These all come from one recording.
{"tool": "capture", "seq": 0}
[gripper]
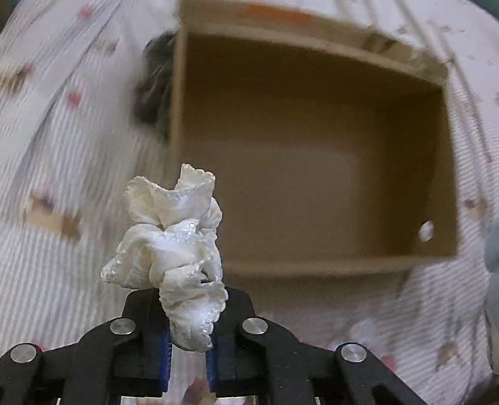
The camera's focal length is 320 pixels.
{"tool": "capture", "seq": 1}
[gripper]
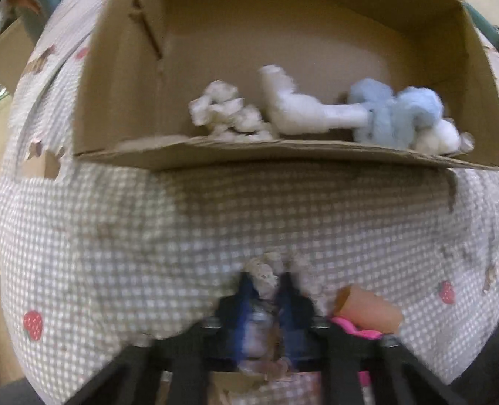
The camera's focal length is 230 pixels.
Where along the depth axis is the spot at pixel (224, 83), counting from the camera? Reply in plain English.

The spot at pixel (224, 83) is at a depth of 148 millimeters.

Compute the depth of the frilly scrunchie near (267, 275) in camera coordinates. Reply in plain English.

Looking through the camera, the frilly scrunchie near (267, 275) is about 113 millimeters away.

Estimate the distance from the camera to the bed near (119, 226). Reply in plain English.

Measured from the camera, the bed near (119, 226) is 119 millimeters away.

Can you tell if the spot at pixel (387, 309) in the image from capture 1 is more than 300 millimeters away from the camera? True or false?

False.

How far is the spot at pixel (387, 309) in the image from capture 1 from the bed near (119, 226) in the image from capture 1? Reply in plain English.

Taking depth into account, the spot at pixel (387, 309) in the image from capture 1 and the bed near (119, 226) in the image from capture 1 are 178 millimeters apart.

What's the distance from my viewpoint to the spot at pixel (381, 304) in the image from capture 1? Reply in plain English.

The spot at pixel (381, 304) in the image from capture 1 has a depth from the camera of 121 millimeters.

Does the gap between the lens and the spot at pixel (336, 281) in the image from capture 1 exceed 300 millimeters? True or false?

False.

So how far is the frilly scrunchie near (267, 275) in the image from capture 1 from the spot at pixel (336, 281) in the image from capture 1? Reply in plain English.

The actual distance between the frilly scrunchie near (267, 275) in the image from capture 1 and the spot at pixel (336, 281) in the image from capture 1 is close to 48 millimeters.

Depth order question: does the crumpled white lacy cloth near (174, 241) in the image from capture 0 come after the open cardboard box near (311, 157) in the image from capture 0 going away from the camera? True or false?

False.

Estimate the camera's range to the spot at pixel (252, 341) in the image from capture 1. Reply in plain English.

The image puts the spot at pixel (252, 341) in the image from capture 1 at a depth of 101 millimeters.

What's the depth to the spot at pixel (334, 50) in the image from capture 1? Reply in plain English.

The spot at pixel (334, 50) in the image from capture 1 is at a depth of 165 millimeters.

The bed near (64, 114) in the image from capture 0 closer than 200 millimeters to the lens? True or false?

False.

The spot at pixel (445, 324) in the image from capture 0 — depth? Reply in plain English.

The spot at pixel (445, 324) in the image from capture 0 appears at a camera distance of 324 millimeters.

